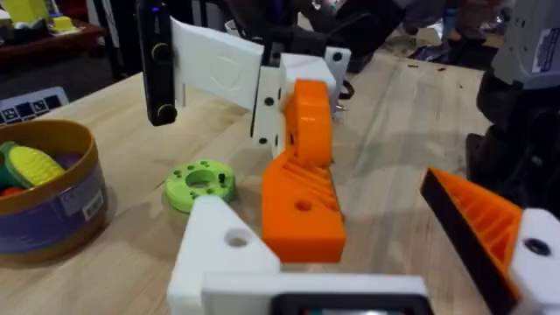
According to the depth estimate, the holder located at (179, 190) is 15.4 inches from the camera.
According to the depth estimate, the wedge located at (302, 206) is 6.4 inches from the camera.
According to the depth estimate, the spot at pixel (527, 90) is 14.1 inches from the camera.
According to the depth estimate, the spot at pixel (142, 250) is 13.5 inches from the camera.
